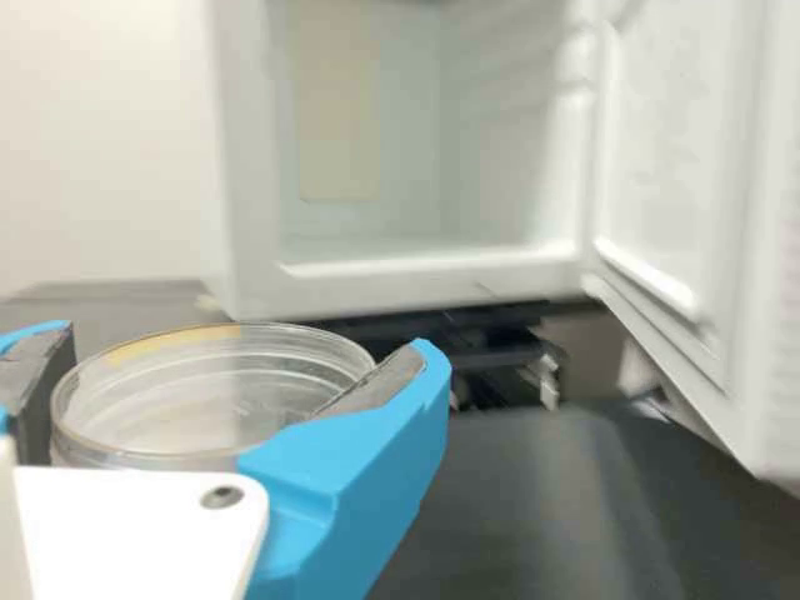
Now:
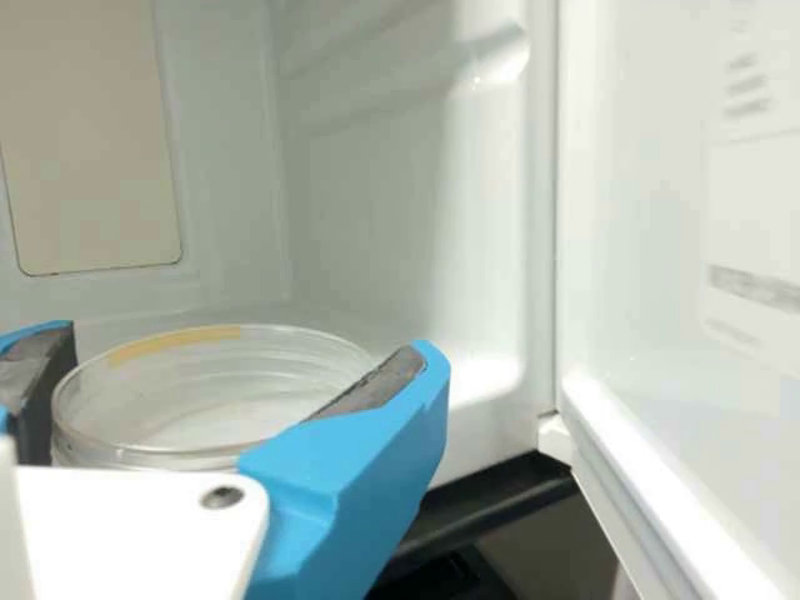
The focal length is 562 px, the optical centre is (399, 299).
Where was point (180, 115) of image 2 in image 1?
[385, 112]
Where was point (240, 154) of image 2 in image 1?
[415, 137]
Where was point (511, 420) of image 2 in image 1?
[567, 274]
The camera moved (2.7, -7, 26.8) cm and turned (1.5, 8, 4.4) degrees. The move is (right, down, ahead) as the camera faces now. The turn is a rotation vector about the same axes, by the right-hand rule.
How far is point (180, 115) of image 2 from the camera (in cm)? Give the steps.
Match in image 1: (385, 112)
Lens distortion: small
With the camera's turn undone = (385, 112) rotated by (-1.5, -8, -4.4) degrees = (292, 130)
Parallax in x = 292 − 180 = 112 px
Pixels from centre = 292 − 399 = -107 px
Depth = (focal length × move right − pixels from centre × move ahead) ÷ parallax = (562 × 2.7 − (-107) × 26.8) ÷ 112 = (1517.4 − (-2867.6)) ÷ 112 = 4385 ÷ 112 = 39.2 cm
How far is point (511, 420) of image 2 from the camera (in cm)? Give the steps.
Match in image 1: (567, 274)
Lens distortion: small
With the camera's turn undone = (567, 274) rotated by (-1.5, -8, -4.4) degrees = (483, 280)
Parallax in y = 280 − 420 = -140 px
Pixels from centre = 280 − 299 = -19 px
Depth = (focal length × move down − pixels from centre × move ahead) ÷ parallax = (562 × (-7) − (-19) × 26.8) ÷ (-140) = (-3934 − (-509.2)) ÷ (-140) = -3424.8 ÷ (-140) = 24.5 cm
